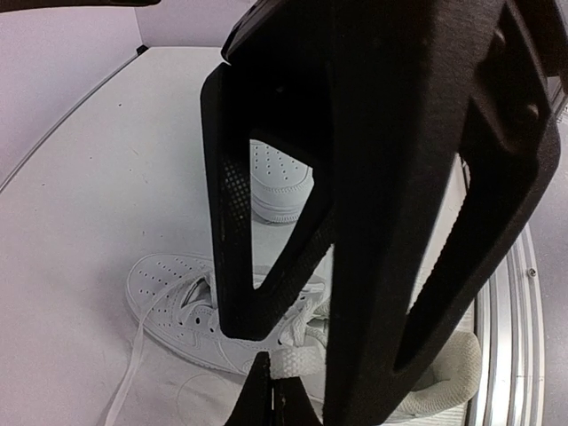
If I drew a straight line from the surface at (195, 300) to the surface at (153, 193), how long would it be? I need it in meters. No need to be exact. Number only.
0.20
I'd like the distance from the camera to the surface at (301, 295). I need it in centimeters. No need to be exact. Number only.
18
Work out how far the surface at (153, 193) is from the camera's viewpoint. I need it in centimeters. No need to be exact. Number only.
36
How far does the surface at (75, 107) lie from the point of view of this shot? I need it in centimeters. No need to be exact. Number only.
52
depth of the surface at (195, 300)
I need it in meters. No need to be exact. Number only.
0.21
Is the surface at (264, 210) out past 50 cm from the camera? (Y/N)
N
